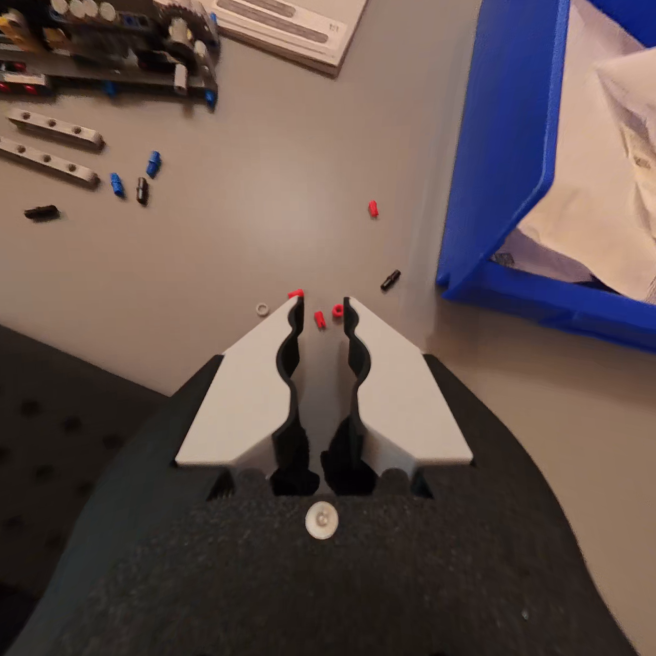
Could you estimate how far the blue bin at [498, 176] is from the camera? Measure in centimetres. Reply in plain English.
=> In camera coordinates, the blue bin at [498, 176] has a depth of 12.5cm.
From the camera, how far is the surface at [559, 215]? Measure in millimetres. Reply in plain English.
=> Relative to the camera, the surface at [559, 215] sits at a depth of 136mm.
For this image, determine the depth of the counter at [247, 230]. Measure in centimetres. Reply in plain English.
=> From where the picture was taken, the counter at [247, 230] is about 18.5cm away.
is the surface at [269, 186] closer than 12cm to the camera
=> No
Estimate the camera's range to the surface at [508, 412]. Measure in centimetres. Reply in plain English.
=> The estimated depth of the surface at [508, 412] from the camera is 17.9cm.
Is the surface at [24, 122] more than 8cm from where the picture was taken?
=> Yes
